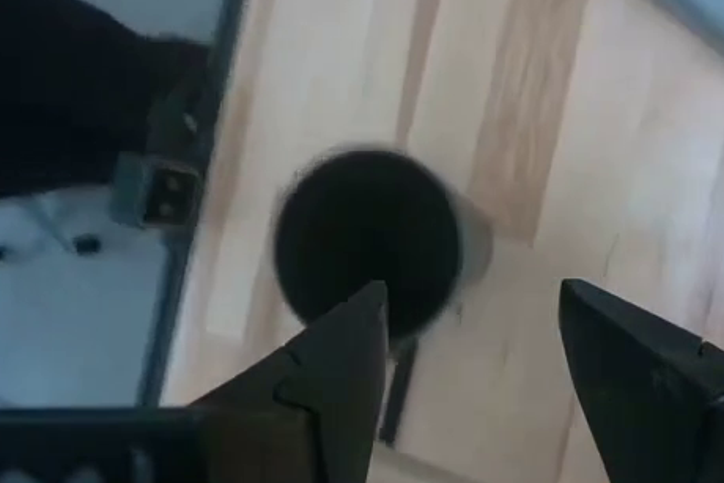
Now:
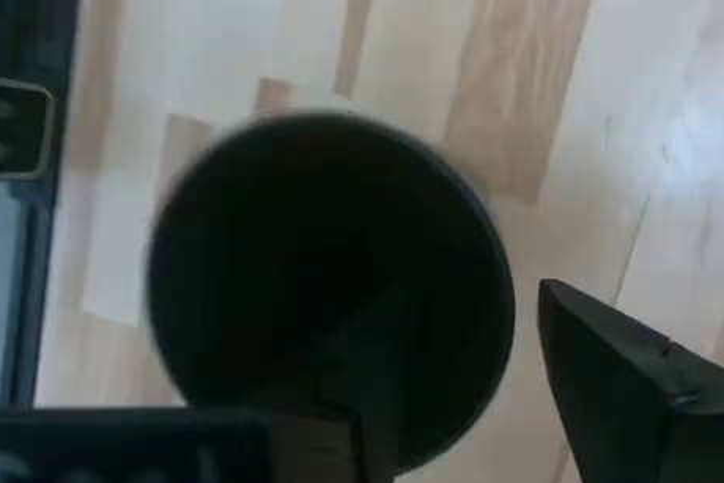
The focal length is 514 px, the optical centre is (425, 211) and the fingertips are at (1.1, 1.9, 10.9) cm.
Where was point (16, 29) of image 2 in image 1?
[184, 134]
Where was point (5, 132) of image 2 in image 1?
[172, 198]
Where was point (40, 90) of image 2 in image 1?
[193, 173]
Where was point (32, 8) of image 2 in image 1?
[193, 119]
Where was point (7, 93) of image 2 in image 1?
[175, 174]
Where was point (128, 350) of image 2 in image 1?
[233, 362]
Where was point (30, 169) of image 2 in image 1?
[182, 223]
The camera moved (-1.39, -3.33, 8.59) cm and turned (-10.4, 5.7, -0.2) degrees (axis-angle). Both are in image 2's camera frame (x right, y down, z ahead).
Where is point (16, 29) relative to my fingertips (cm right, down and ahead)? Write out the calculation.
Same point in image 1: (184, 134)
Lens distortion: small
Without the rotation = (184, 134) rotated by (10.4, -5.7, 0.2) degrees = (105, 26)
Shift in x = 105 - 16 = 89 px
Pixels from centre = 105 - 425 = -320 px
Depth = (focal length * move right - pixels from centre * move ahead) / shift = (514 * (-1.39) - (-320) * 8.59) / 89 = (-714.46 - (-2748.8)) / 89 = 2034.34 / 89 = 22.9 cm
Right of the camera ≈ -18.5 cm
Down from the camera ≈ -8.2 cm
From the fingertips = (right, down, depth) - fingertips = (-18.5, -8.2, 22.9) - (1.1, 1.9, 10.9) = (-19.6, -10.1, 12.0) cm
If I closed now, would that point be between the fingertips? no
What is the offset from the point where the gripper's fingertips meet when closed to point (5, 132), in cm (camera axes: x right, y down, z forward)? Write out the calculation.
Same point in image 1: (172, 198)
Lens distortion: small
Without the rotation = (172, 198) rotated by (10.4, -5.7, 0.2) degrees = (98, 98)
Shift in x = 98 - 5 = 93 px
Pixels from centre = 98 - 425 = -327 px
Depth = (focal length * move right - pixels from centre * move ahead) / shift = (514 * (-1.39) - (-327) * 8.59) / 93 = (-714.46 - (-2808.93)) / 93 = 2094.47 / 93 = 22.5 cm
Right of the camera ≈ -18.6 cm
Down from the camera ≈ -3.5 cm
From the fingertips = (right, down, depth) - fingertips = (-18.6, -3.5, 22.5) - (1.1, 1.9, 10.9) = (-19.7, -5.4, 11.6) cm
If I closed now, would that point be between the fingertips? no
